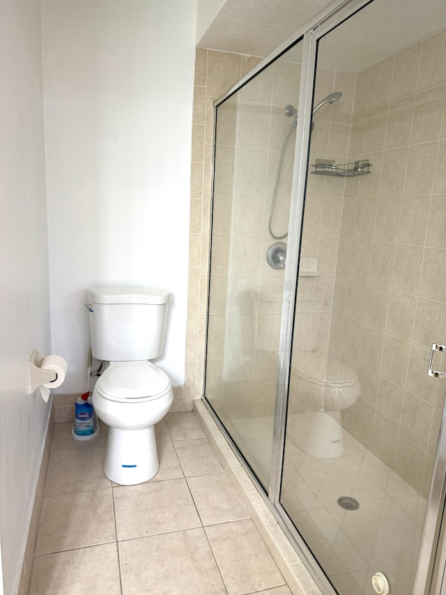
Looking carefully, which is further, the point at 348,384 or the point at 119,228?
the point at 119,228

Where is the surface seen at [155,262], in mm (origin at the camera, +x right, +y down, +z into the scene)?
(-394, -202, 2631)

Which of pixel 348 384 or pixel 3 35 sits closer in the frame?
pixel 3 35

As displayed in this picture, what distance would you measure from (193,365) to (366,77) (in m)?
1.89

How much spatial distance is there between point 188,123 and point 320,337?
1562mm

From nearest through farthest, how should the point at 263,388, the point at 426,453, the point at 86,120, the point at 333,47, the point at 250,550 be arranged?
the point at 426,453 → the point at 333,47 → the point at 250,550 → the point at 263,388 → the point at 86,120

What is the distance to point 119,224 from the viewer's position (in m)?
2.53

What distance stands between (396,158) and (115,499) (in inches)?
68.8

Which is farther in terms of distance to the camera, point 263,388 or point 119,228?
point 119,228

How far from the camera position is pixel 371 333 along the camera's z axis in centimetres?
144

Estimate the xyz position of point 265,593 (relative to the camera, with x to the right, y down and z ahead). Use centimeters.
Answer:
(14, 99, 152)

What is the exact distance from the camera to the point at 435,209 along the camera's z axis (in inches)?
49.8

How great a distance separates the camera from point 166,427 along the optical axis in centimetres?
261

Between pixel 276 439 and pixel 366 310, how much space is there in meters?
0.70

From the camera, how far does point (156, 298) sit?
2.41 m

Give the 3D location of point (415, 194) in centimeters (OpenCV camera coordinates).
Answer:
(55, -30, 130)

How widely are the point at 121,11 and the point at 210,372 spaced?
6.61 feet

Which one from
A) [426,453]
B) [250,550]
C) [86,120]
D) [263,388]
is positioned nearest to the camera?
[426,453]

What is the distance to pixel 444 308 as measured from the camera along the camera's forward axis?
1.15m

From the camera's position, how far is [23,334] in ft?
4.93

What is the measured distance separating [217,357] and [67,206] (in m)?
1.17

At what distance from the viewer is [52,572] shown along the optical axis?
1570mm

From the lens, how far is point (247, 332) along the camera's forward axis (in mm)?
2201
